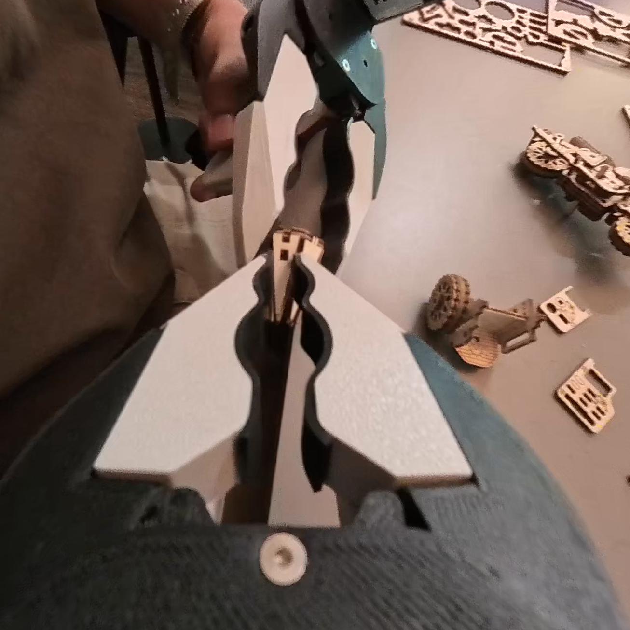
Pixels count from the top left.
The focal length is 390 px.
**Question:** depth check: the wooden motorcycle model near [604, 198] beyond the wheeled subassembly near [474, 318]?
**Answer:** Yes

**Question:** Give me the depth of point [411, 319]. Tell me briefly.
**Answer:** Around 0.245 metres.

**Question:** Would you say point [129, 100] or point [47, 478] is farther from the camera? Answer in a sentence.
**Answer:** Point [129, 100] is further.

